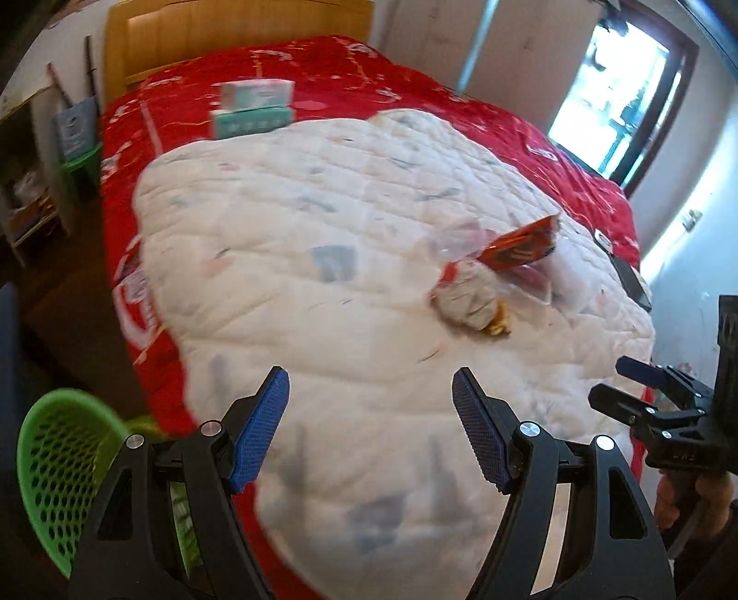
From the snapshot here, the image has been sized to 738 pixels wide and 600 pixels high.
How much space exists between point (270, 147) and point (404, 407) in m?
0.39

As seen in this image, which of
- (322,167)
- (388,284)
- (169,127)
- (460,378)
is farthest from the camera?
(169,127)

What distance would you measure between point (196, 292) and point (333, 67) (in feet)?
4.82

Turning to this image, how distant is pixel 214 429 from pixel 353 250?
0.20 metres

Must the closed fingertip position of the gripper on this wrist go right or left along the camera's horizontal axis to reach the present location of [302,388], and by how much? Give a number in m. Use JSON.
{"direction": "left", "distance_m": 0.041}

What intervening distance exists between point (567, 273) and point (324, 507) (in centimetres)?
31.1

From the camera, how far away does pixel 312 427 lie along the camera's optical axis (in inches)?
5.90

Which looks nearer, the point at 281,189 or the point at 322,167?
the point at 281,189

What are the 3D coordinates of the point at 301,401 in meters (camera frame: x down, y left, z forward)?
(0.061, 0.041, 0.157)

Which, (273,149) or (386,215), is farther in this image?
(273,149)

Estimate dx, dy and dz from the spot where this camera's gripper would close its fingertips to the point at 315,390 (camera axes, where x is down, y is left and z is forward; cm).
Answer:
(2.0, 3.3, 3.2)

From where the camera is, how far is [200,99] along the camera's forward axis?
1.701 feet

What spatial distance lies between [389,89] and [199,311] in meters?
1.21

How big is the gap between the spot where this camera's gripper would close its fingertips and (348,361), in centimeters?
5.1

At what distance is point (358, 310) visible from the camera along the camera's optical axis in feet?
0.67

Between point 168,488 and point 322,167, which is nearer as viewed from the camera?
point 168,488

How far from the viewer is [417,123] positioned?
59.3cm

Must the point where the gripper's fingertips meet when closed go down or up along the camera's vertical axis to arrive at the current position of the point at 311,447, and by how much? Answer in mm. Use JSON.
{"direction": "down", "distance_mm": 50}

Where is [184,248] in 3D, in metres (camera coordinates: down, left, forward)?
(-0.045, 0.166, 0.211)

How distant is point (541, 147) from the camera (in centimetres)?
94.6

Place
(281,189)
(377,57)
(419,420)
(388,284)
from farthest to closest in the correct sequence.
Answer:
1. (377,57)
2. (281,189)
3. (388,284)
4. (419,420)

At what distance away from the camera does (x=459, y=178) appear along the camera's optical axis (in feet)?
1.46

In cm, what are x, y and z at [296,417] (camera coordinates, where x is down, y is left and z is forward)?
(6.9, 4.3, 15.1)

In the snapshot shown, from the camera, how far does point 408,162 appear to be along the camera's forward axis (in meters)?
0.43

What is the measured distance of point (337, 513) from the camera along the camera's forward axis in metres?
0.13

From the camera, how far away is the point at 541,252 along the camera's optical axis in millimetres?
247

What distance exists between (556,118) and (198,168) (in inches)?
76.69
